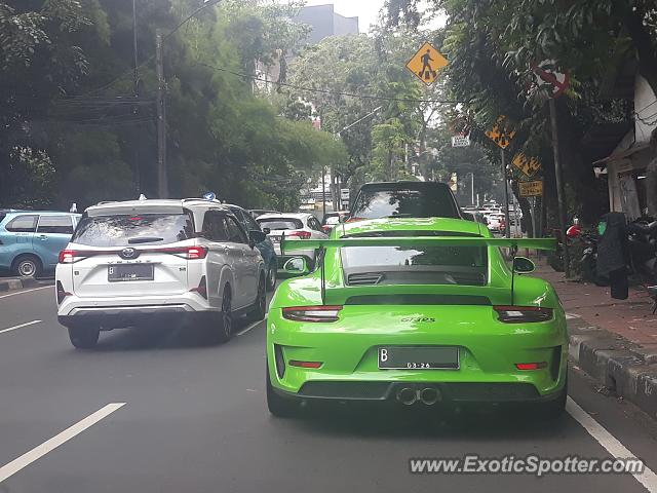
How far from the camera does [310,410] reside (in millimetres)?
6426

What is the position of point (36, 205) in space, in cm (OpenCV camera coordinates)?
(-1027, -143, 2972)

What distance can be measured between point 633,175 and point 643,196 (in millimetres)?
559

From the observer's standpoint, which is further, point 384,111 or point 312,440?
point 384,111

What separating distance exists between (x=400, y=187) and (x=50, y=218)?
38.6 feet

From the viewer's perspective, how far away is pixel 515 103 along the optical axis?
17438 millimetres

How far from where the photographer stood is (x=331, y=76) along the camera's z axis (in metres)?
55.4

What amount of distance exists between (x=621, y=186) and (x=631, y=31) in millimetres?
12076

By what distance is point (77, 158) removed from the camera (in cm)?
2839

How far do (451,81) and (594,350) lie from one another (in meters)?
11.4

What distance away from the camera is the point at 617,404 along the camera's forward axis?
6938mm

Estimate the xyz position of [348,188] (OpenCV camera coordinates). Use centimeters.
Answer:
(148, -429, 6247)

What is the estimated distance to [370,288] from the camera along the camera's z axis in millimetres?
5703

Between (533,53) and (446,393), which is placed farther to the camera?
(533,53)

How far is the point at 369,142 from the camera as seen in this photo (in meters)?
57.3

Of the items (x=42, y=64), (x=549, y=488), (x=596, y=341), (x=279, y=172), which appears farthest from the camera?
(x=279, y=172)

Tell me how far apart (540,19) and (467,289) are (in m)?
4.25

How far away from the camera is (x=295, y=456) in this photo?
540 centimetres

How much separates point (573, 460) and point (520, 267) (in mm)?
2059

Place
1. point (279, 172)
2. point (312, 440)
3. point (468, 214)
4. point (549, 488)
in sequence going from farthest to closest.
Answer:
1. point (279, 172)
2. point (468, 214)
3. point (312, 440)
4. point (549, 488)

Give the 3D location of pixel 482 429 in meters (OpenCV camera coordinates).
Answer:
(1.09, 1.29, 5.94)

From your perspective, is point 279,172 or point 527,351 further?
point 279,172

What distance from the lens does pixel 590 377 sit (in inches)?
320
